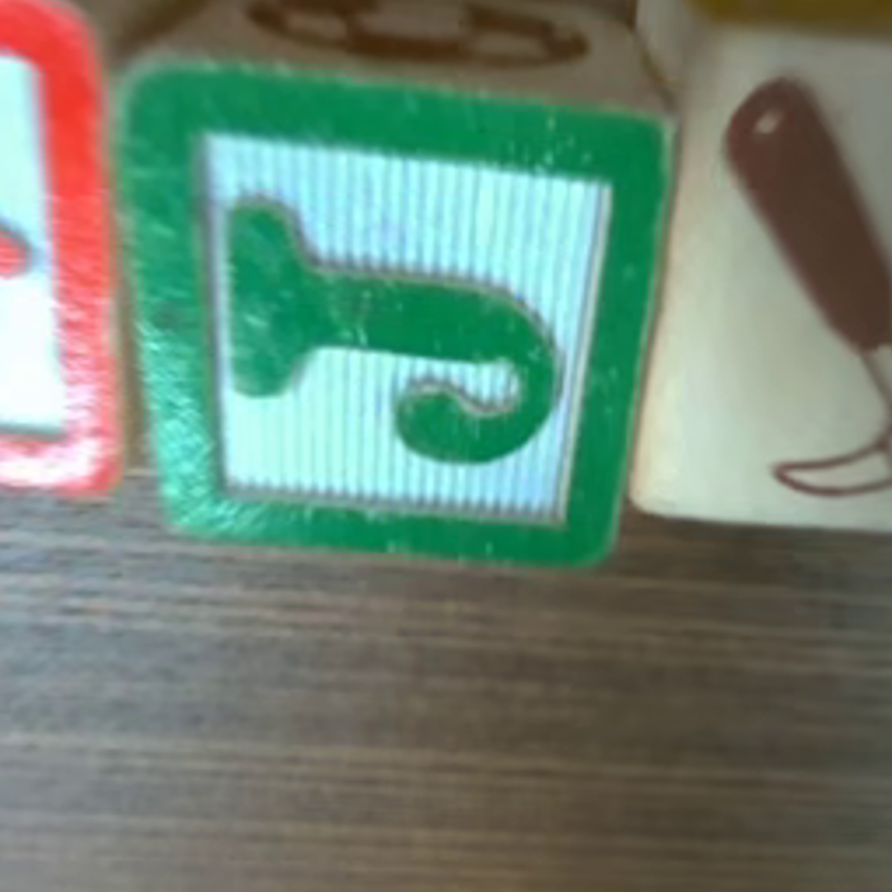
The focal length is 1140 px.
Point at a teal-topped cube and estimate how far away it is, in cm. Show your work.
Pixel: (397, 145)
Edge pixels: (128, 245), (654, 293)
Apparent size = sqrt((654 - 128)^2 + (293 - 245)^2) = 528 px
Actual size: about 2.9 cm
Distance from the camera = focal length * actual size / apparent size = 1140 * 2.9 / 528 = 6.3 cm
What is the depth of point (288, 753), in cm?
12.9
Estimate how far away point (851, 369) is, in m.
0.068
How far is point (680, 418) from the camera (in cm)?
7.0
